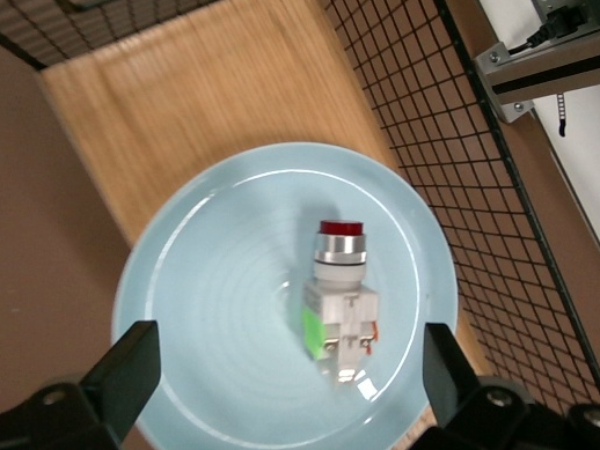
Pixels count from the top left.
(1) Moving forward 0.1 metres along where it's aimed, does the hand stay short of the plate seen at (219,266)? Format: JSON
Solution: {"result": false}
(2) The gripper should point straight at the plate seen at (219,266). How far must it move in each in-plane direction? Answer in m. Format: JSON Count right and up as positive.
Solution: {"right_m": -0.043, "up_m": 0.009}
